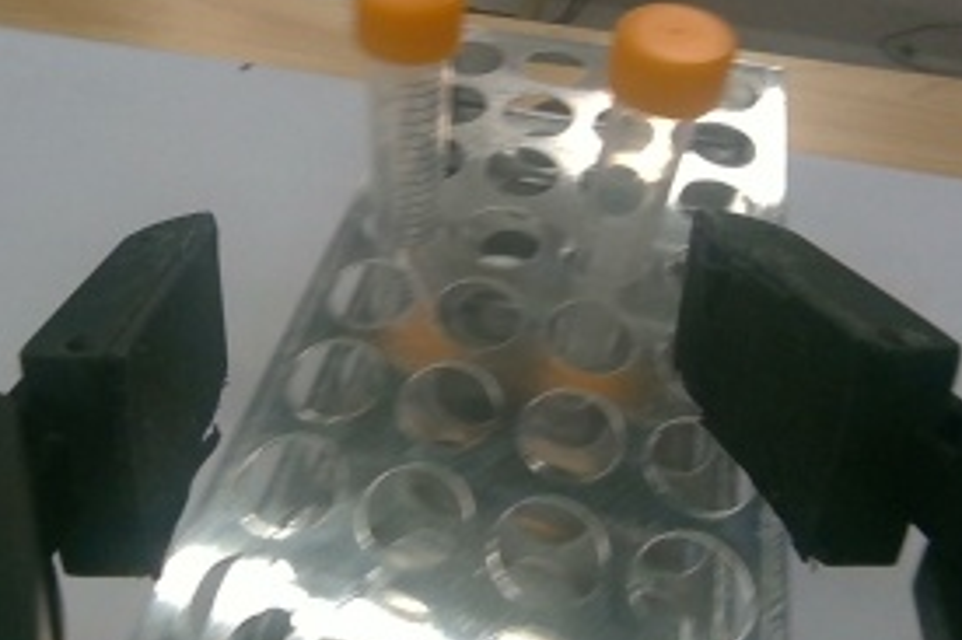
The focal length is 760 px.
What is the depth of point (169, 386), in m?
0.080
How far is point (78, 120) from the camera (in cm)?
33.3
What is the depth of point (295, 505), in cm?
13.6
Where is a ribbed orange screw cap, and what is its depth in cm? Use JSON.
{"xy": [673, 47], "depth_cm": 12.7}
